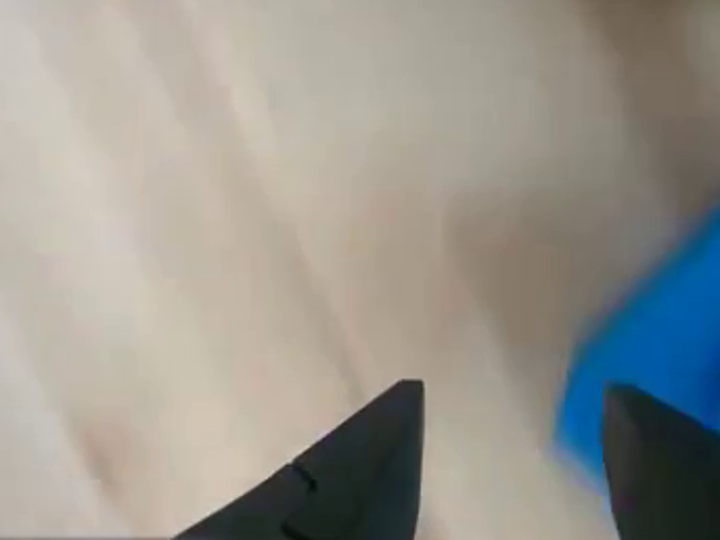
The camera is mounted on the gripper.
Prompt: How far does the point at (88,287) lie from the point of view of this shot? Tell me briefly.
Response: I'd say 22.8 centimeters.

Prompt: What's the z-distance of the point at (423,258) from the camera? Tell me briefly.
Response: It's about 21.8 centimeters away.

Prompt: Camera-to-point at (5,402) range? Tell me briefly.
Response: Its depth is about 23.5 centimeters.

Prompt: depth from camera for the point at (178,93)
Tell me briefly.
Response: The camera is 21.8 centimeters from the point at (178,93).

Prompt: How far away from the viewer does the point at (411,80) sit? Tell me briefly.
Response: 21.2 centimeters.

